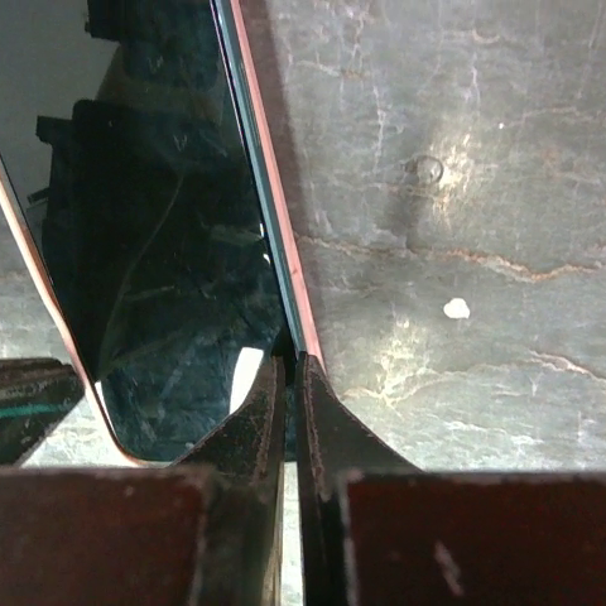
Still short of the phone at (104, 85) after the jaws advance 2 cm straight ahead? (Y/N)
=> Y
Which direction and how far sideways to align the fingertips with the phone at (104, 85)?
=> left by 1.8 in
